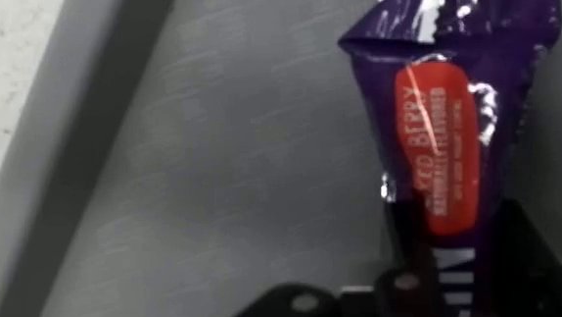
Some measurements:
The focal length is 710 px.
* **direct distance the spot at <143, 138>–the spot at <112, 23> (millimetres):** 34
* **Distance (the spot at <154, 192>, the spot at <277, 298>) (millimetres):** 76
* **the spot at <277, 298> vs the spot at <112, 23> nearer:** spot at <277, 298>
